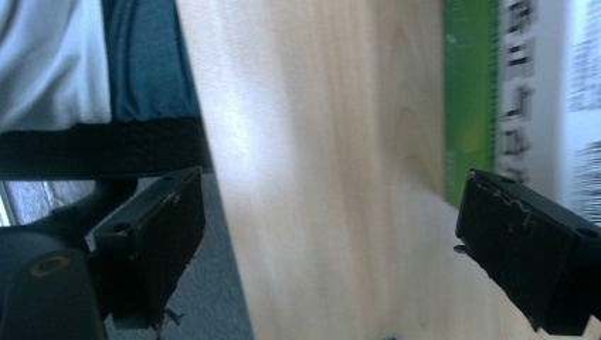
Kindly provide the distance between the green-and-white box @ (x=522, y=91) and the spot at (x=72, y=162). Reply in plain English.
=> About 42.5cm.
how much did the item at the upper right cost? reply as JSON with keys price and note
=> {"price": null, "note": "can't tell the price from the photo"}
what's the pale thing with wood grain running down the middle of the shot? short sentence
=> It's a light wooden tabletop or similar flat surface.
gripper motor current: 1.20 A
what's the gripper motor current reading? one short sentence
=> The gripper motor current reads 1.20 A.
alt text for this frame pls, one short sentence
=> Wrist camera view of a pale wooden surface between two black gripper fingers, with a green-and-white item at the right.
